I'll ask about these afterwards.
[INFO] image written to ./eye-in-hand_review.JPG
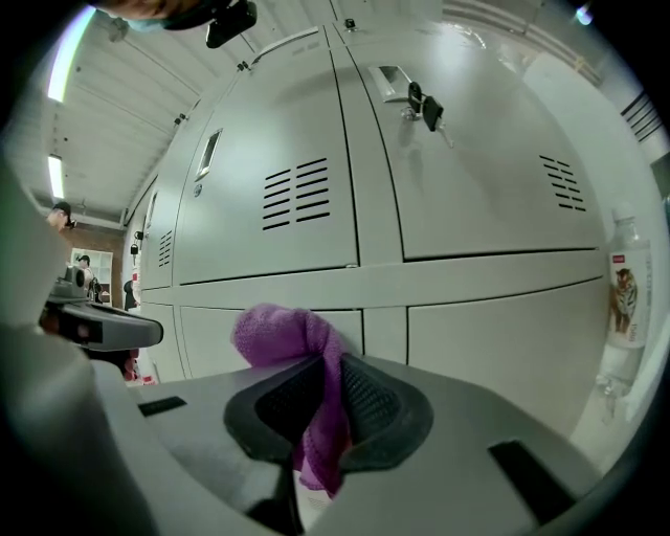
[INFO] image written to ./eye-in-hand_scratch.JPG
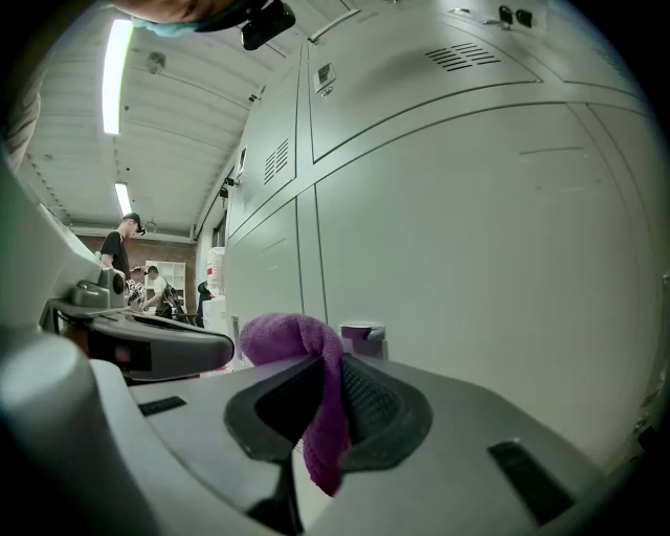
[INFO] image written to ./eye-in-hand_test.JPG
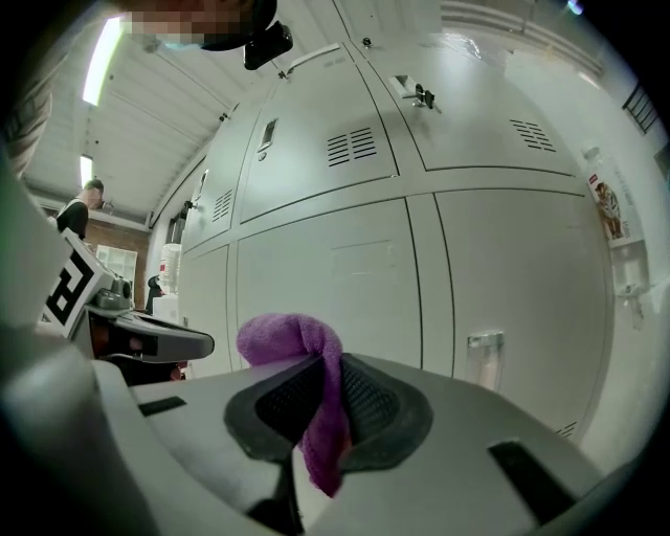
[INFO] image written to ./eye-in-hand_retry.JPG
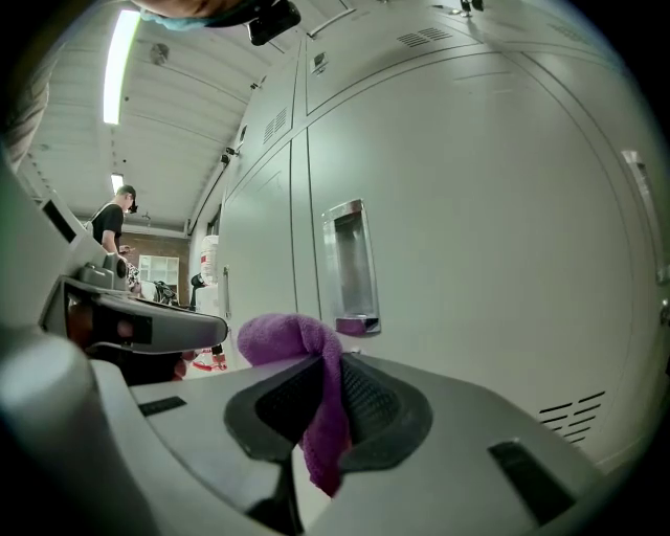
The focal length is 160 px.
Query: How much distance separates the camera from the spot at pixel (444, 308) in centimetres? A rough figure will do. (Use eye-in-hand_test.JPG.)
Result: Approximately 12 centimeters.
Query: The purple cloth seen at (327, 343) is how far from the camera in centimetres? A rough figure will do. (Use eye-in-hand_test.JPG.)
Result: Approximately 10 centimeters.
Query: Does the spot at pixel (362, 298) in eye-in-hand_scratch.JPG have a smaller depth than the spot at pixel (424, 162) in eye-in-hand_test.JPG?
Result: Yep.
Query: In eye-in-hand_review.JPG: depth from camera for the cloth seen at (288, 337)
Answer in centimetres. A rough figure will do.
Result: Approximately 11 centimeters.
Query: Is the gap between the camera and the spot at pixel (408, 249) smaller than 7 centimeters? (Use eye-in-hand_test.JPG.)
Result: Nope.
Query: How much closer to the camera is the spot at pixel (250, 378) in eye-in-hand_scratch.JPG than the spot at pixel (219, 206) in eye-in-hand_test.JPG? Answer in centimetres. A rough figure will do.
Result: 23 centimeters.
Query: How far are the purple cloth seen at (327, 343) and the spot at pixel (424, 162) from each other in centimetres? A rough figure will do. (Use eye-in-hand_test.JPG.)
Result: Approximately 20 centimeters.
